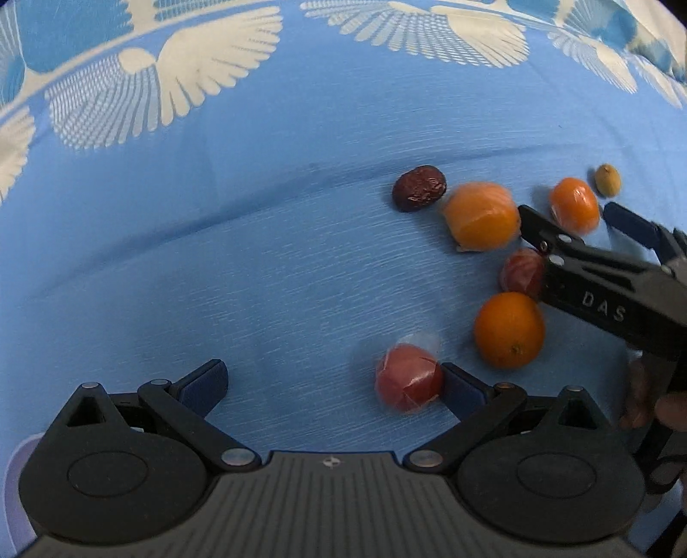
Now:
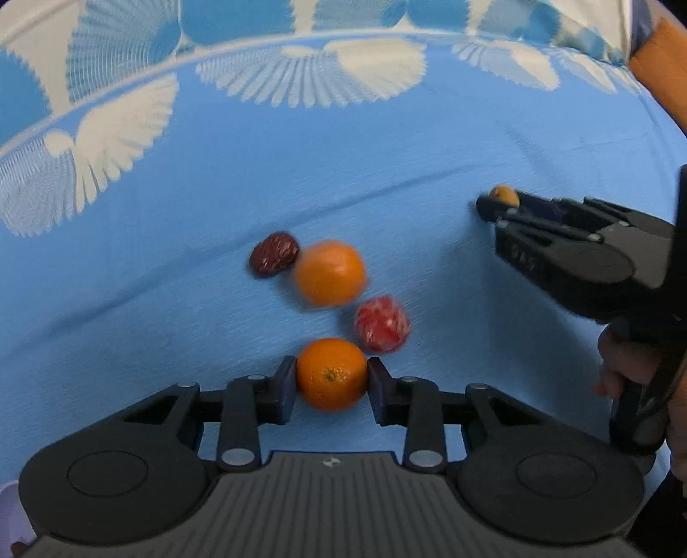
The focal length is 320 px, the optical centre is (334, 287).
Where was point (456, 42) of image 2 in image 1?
[549, 30]
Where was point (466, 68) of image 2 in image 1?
[561, 55]
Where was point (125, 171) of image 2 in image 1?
[226, 88]
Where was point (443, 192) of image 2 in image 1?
[559, 164]
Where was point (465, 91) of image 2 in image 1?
[564, 77]
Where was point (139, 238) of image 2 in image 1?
[249, 154]
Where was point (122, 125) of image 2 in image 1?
[218, 47]
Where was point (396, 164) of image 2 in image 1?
[517, 129]
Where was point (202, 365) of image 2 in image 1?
[331, 298]
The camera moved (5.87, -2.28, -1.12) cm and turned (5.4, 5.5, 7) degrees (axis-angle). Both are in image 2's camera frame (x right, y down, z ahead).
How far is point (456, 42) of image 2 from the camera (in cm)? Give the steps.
Match in image 1: (549, 30)
Lens distortion: too large to triangulate
Estimated depth ≈ 34.1 cm
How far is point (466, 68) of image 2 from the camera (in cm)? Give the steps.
Match in image 1: (561, 55)
Lens distortion: too large to triangulate
Estimated depth ≈ 30.7 cm
